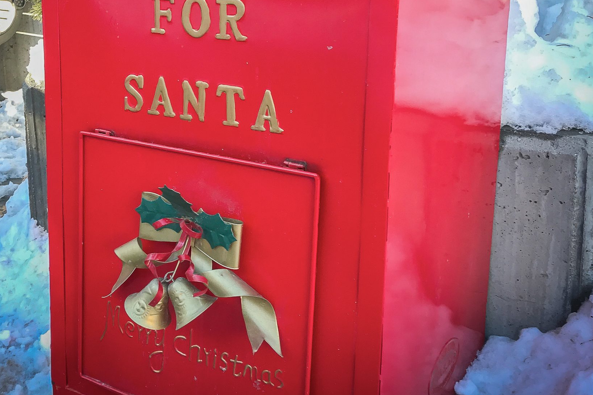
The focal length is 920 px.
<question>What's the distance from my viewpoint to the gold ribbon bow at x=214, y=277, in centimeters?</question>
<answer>100.3 centimeters</answer>
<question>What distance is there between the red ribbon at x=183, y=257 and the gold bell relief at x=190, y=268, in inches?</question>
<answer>0.6 inches</answer>
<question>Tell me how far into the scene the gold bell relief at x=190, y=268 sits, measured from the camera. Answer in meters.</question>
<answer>1.018 meters</answer>
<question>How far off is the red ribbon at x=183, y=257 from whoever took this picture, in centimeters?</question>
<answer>102.2 centimeters</answer>
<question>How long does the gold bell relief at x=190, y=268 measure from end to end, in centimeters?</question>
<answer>22.7 centimeters</answer>
